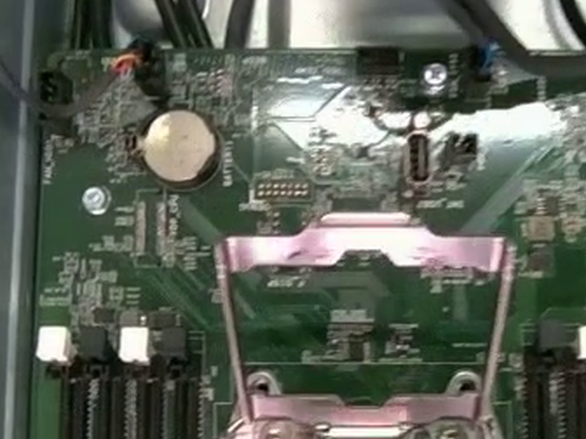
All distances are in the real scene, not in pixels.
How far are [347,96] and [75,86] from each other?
77 millimetres

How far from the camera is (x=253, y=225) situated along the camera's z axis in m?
0.195

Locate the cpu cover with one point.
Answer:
[365,236]

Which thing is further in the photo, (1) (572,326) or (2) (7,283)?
(2) (7,283)

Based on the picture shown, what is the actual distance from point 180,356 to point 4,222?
0.060 metres

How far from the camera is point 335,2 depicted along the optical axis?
0.723 ft

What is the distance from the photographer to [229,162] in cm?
19.9

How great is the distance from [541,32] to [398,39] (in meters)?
0.044

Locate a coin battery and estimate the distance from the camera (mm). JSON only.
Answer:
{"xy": [182, 148], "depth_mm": 194}

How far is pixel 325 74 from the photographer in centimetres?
20.1

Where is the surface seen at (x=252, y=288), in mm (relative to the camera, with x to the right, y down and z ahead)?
(-11, 19, 192)

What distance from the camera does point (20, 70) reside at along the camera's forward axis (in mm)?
198

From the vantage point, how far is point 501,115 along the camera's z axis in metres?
0.194

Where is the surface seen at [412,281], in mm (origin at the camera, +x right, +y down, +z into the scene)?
(33, 17, 188)

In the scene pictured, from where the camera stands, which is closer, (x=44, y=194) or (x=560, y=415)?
(x=560, y=415)

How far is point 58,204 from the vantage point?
201 millimetres

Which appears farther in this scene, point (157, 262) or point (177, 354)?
point (157, 262)

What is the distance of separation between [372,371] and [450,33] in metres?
0.106

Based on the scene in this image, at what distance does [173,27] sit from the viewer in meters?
0.217
